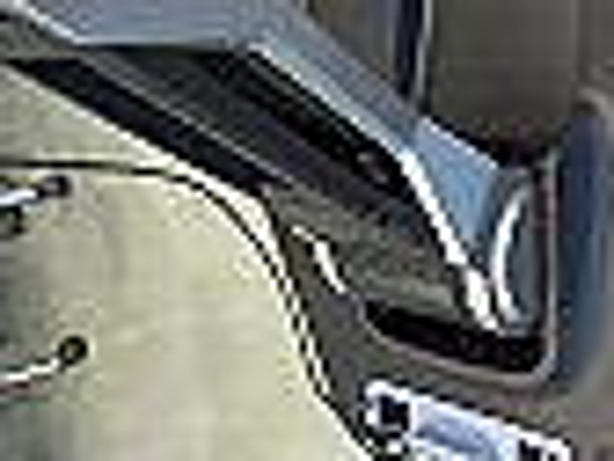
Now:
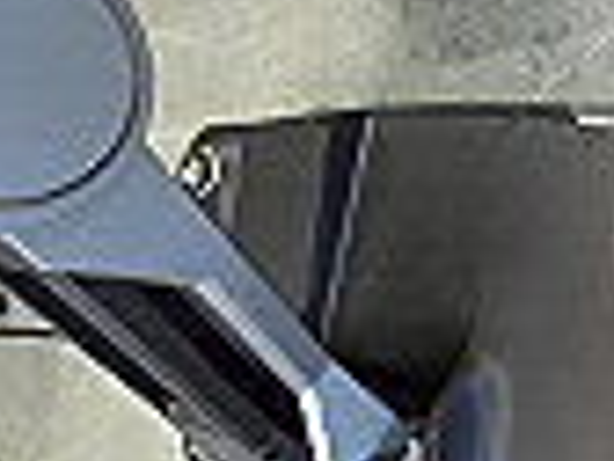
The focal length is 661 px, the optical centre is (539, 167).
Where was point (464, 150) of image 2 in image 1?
out of view
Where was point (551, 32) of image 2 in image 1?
out of view
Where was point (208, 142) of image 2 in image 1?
out of view
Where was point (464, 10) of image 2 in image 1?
out of view
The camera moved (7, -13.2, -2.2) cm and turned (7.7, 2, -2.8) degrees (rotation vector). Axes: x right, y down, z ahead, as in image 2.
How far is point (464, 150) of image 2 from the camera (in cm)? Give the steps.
Match in image 1: out of view, so can't triangulate
Depth by eye ~ 61.0 cm
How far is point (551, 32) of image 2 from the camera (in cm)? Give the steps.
Match in image 1: out of view, so can't triangulate
Depth by eye ~ 81.0 cm
